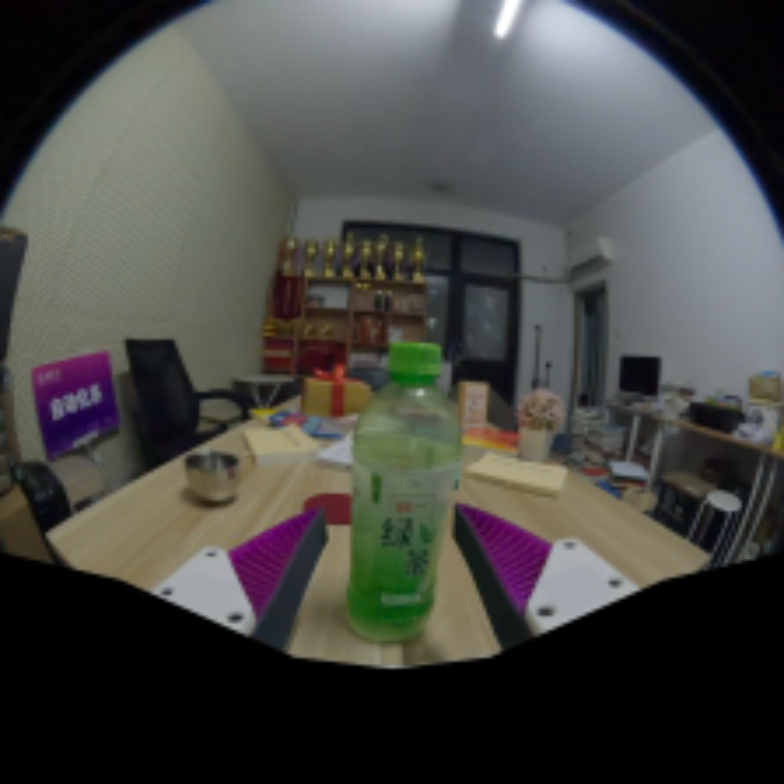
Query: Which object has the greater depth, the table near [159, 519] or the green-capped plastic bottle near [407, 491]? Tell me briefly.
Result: The table is farther.
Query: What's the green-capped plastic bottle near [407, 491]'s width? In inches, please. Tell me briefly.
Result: Just about 1.7 inches.
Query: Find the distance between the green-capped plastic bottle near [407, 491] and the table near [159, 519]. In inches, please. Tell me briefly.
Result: They're about 13.3 inches apart.
